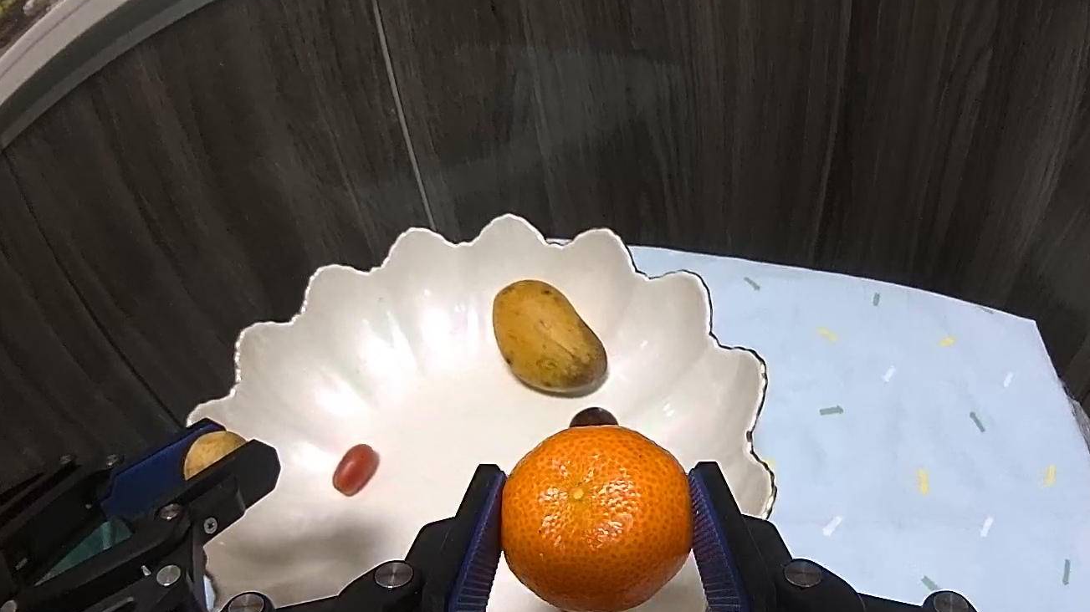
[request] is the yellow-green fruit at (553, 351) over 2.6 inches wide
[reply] no
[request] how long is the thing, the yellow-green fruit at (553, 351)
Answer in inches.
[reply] 2.9
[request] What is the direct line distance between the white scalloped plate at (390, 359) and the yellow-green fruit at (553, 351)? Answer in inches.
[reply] 4.3
